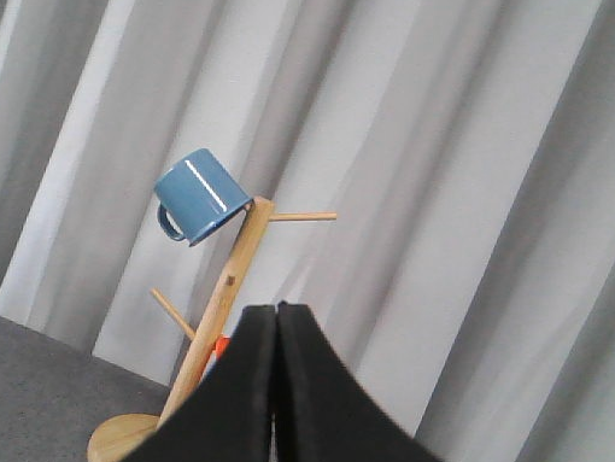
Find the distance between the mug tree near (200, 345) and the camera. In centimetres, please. 57.3 cm
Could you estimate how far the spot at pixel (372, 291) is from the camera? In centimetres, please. 75.2 cm
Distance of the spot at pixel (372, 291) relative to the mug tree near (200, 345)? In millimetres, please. 258 mm
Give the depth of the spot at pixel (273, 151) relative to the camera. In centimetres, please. 71.3 cm
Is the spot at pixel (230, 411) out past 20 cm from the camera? no
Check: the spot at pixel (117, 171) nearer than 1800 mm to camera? yes
